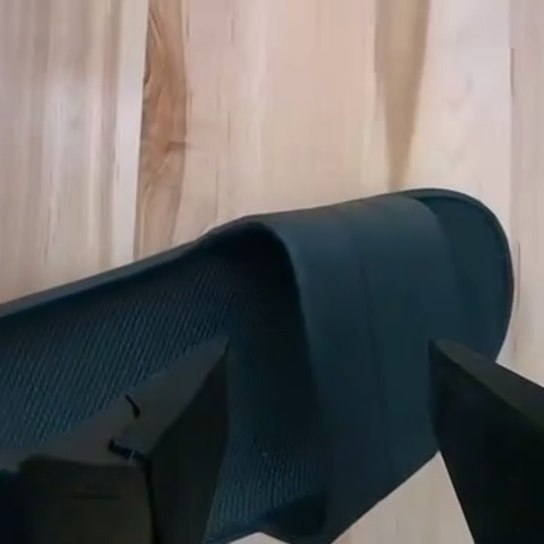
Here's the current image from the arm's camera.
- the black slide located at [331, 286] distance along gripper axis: 2.2 inches
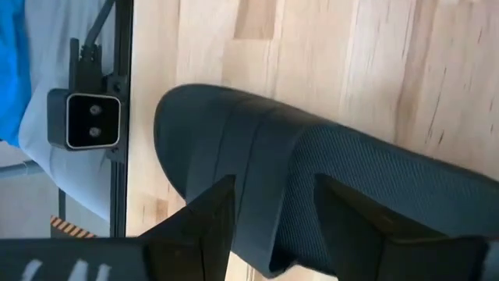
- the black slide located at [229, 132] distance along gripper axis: 1.8 inches
